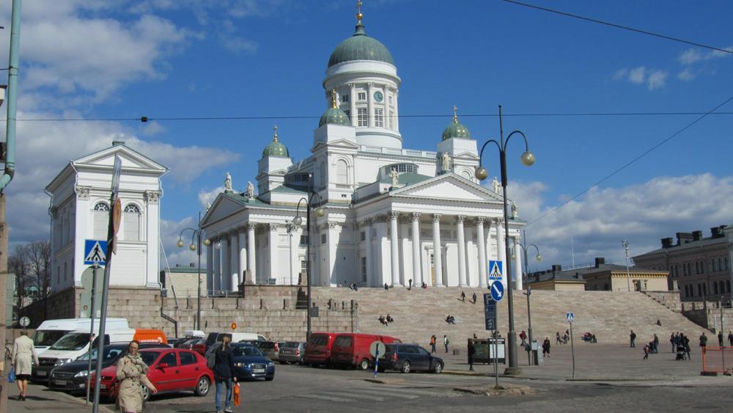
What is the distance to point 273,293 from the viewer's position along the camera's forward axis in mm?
60875

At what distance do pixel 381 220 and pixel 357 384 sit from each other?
169 feet

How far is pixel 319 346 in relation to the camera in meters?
37.1

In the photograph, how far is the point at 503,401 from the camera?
67.0 ft

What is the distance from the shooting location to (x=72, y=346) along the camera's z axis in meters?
28.1

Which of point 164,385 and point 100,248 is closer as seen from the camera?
point 100,248

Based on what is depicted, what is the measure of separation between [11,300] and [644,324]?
63978mm

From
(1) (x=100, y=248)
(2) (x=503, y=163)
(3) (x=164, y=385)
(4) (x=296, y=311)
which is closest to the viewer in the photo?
(1) (x=100, y=248)

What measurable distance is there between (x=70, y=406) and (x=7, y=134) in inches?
352

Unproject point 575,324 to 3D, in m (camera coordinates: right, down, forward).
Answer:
(16.33, 9.24, 66.44)

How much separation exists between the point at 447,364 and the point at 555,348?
67.2 ft

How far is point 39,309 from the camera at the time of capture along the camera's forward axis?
2393 inches

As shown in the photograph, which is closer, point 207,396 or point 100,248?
point 100,248

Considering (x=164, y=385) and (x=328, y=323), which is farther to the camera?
(x=328, y=323)

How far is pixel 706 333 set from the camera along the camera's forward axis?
6881 cm

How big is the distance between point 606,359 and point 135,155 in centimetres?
3101

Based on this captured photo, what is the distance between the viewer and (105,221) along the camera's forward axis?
54344 mm

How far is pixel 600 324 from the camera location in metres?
67.4

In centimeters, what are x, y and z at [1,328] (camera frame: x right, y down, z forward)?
(-464, 155, 1079)

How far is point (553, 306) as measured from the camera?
70.1m

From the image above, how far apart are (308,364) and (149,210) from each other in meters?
20.9

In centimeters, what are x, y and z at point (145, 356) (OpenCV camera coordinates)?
(-583, 395, 2239)

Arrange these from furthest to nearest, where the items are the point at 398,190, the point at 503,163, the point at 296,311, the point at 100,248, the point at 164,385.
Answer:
the point at 398,190, the point at 296,311, the point at 503,163, the point at 164,385, the point at 100,248
